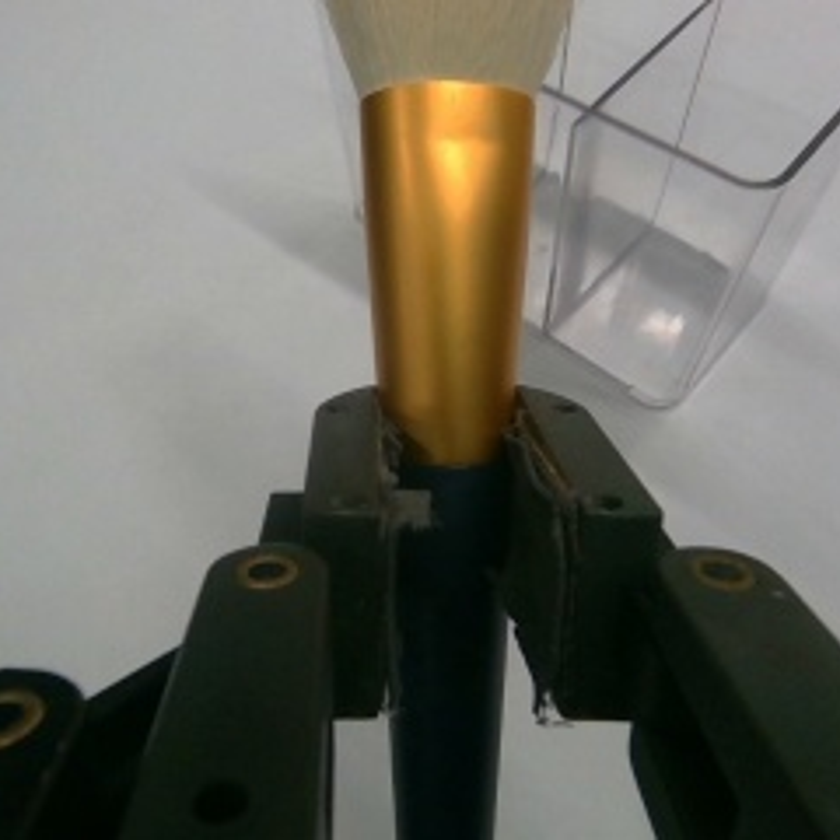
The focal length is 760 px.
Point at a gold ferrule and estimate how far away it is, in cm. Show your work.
Position in the image: (449, 131)
Edge pixels: (448, 82), (448, 463)
Apparent span = 463 - 82 = 381 px
Physical span ~ 4.2 cm
Distance from the camera = focal length * physical span / apparent span = 760 * 4.2 / 381 = 8.4 cm
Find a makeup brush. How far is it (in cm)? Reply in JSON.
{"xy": [449, 61], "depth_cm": 7.8}
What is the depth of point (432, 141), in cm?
8.0
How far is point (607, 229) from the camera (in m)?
0.17
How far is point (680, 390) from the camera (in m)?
0.21
